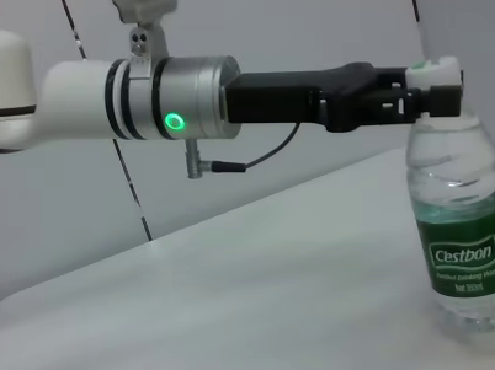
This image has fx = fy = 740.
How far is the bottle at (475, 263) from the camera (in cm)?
48.9
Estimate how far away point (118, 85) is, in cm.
51.5
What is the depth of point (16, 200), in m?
0.867
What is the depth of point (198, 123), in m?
0.509
